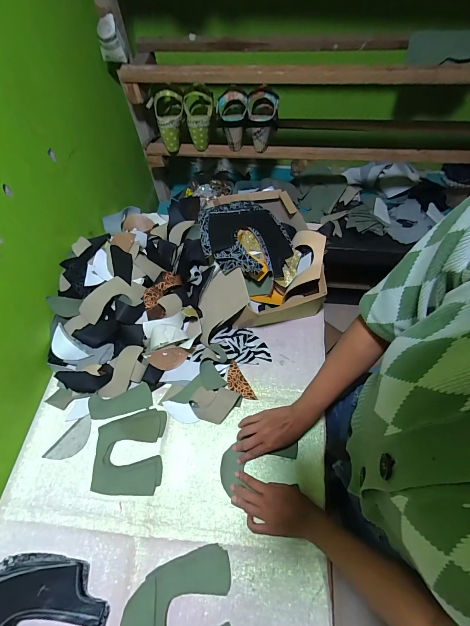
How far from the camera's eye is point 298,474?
0.567 m

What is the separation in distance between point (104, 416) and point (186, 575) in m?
0.319

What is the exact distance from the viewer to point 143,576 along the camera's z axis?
0.501 m

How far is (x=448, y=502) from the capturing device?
20.9cm

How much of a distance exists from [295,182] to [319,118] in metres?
0.207

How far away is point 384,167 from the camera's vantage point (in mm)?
1087

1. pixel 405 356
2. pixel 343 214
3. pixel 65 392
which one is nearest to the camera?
pixel 405 356

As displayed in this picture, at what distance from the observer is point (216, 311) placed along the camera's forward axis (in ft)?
2.257

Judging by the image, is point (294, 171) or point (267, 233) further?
point (294, 171)

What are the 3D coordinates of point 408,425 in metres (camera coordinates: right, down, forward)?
(0.145, 0.094, 0.252)

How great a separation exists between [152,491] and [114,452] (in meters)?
0.107

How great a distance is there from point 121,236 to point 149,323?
8.25 inches

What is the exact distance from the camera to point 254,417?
0.578 meters

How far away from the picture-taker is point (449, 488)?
210 mm

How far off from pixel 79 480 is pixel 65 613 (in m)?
0.187

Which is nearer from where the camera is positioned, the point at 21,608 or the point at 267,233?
the point at 21,608

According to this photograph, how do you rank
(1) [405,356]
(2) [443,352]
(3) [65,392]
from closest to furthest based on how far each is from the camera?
(2) [443,352] < (1) [405,356] < (3) [65,392]

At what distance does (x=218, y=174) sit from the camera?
4.111ft

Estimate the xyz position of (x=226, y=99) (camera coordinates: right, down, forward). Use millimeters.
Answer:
(-22, -564, 795)

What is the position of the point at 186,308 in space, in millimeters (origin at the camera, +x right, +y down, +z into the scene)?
(-112, -10, 691)

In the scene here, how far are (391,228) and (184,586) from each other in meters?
1.102

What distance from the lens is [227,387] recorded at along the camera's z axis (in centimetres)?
65.7
